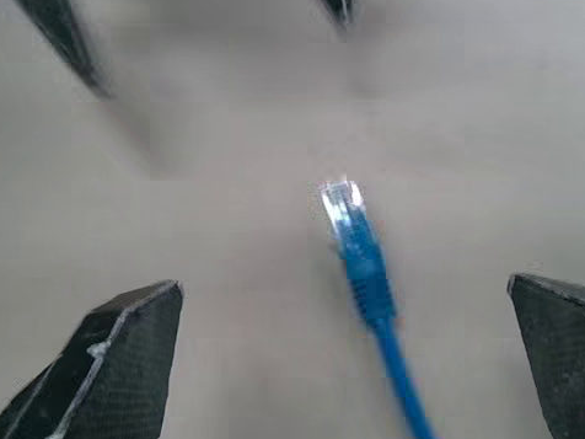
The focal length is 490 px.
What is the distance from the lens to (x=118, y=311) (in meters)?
0.074

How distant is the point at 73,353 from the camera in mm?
66

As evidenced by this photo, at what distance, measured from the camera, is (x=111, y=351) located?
0.067m

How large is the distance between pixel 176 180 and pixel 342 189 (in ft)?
0.162

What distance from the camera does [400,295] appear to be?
0.429ft

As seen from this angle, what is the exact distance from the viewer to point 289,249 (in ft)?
0.447

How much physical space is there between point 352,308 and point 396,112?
0.220ft

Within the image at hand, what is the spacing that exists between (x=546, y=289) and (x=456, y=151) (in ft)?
0.249

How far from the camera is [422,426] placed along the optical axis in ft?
0.378

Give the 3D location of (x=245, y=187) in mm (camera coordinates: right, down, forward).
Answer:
(-14, -9, 145)

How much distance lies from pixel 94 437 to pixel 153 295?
28mm

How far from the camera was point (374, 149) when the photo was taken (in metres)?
0.151

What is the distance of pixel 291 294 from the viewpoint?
130 mm

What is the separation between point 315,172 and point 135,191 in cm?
5.3

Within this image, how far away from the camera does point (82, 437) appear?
60mm

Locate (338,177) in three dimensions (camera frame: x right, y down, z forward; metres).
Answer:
(0.014, -0.012, 0.147)

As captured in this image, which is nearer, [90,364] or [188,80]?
[90,364]

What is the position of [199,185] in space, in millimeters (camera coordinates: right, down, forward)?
(-27, -10, 144)

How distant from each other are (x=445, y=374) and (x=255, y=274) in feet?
0.184

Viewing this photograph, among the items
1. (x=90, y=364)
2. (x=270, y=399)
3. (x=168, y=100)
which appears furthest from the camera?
(x=168, y=100)

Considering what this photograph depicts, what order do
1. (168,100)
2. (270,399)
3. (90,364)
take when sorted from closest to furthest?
(90,364) < (270,399) < (168,100)

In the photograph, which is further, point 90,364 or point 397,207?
point 397,207

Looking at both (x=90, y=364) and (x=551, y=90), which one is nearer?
(x=90, y=364)
